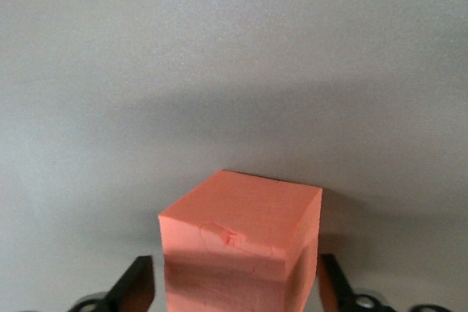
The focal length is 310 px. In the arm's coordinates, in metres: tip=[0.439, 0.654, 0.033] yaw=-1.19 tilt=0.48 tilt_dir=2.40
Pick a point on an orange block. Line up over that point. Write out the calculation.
Orange block: at (240, 235)
Where the gripper would land: (236, 263)
Gap right in the picture ~ 0.017 m
Gap up in the picture ~ 0.038 m
Picture right, in the arm's axes = (cos(yaw), sin(yaw)) = (cos(-1.19), sin(-1.19)) = (0.372, -0.928)
Picture up, in the arm's axes = (-sin(yaw), cos(yaw)) = (0.928, 0.372)
Move = gap right * picture right + gap up * picture up = 0.017 * (0.372, -0.928) + 0.038 * (0.928, 0.372) = (0.042, -0.002) m
Goal = tip + move = (0.439, 0.654) + (0.042, -0.002) = (0.481, 0.652) m
Length of the move = sqrt(0.042**2 + (-0.002)**2) = 0.042 m
Lined up to begin with (within 0.02 m)? 0.042 >= 0.02, so no
